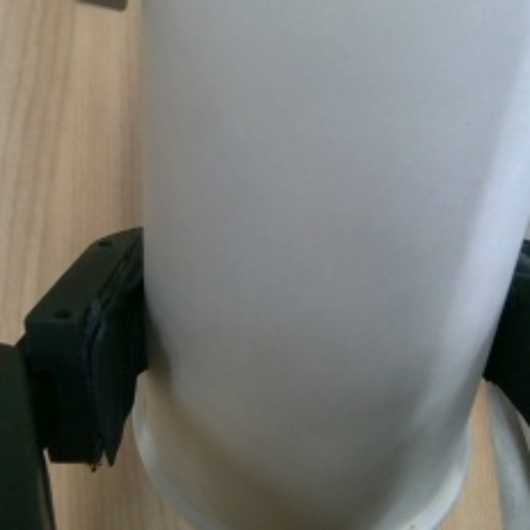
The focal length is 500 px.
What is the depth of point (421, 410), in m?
0.074
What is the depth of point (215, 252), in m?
0.067
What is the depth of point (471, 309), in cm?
6.9
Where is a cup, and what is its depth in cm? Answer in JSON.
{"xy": [323, 266], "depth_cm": 6.3}
